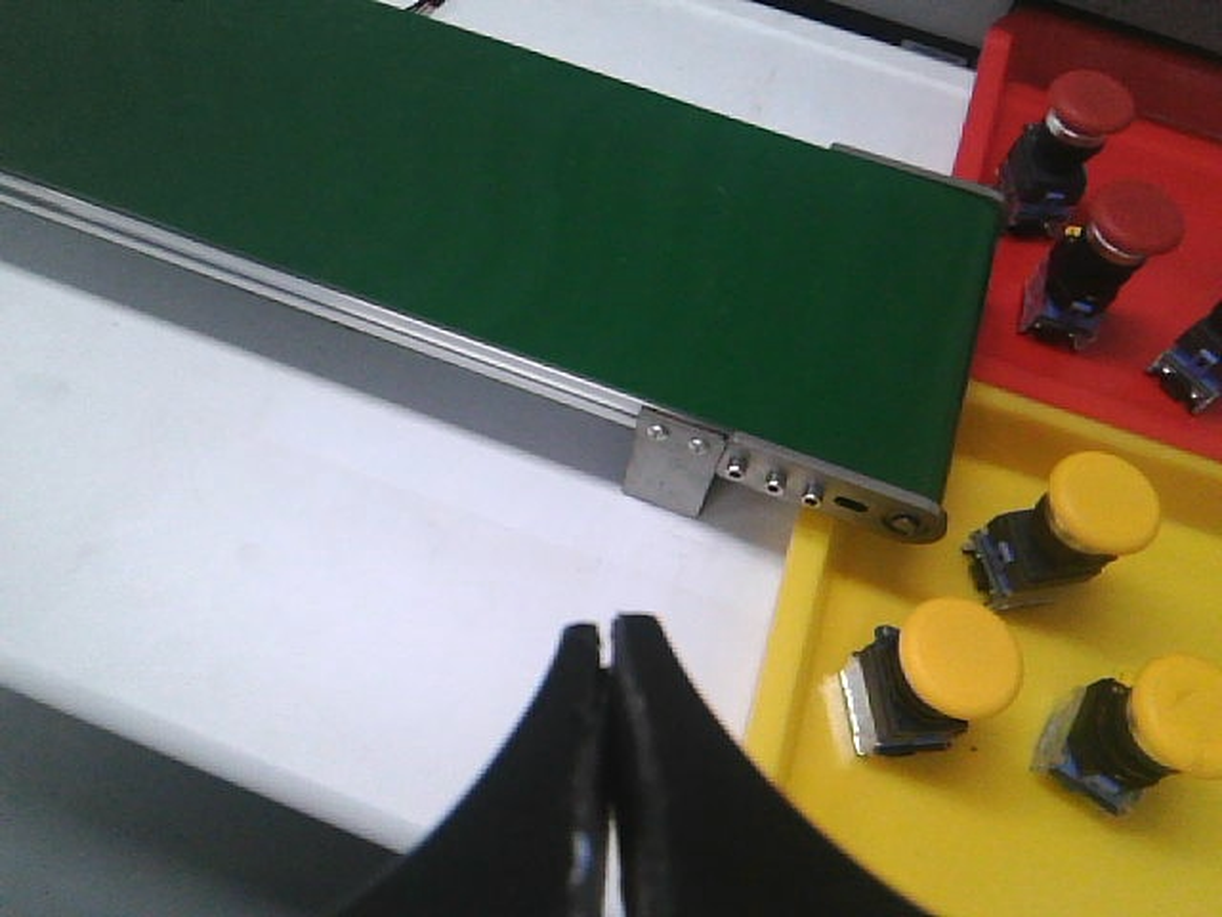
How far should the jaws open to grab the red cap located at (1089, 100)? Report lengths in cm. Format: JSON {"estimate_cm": 3.5}
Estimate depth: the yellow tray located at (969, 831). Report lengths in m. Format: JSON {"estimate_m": 0.339}
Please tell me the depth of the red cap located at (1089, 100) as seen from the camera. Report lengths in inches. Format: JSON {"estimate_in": 16.5}
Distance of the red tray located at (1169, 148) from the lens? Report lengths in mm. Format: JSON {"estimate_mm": 519}
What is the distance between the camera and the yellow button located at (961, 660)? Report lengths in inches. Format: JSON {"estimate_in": 11.5}
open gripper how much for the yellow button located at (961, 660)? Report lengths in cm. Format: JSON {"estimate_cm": 3.7}
